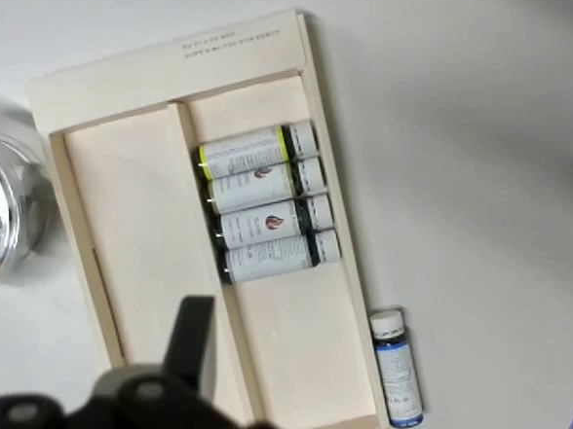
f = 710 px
The tabletop seen at (487, 300) is how far from the surface at (512, 232)? Roughly is fine. 5 cm
how far between the surface at (226, 109) and the surface at (163, 294)
Roughly is fine. 14 cm
depth from camera for the tabletop seen at (487, 300)
Roughly is fine. 50 cm
distance camera the surface at (226, 109)
Roughly is fine. 48 cm
The surface at (28, 363) — depth? Roughly is fine. 51 cm
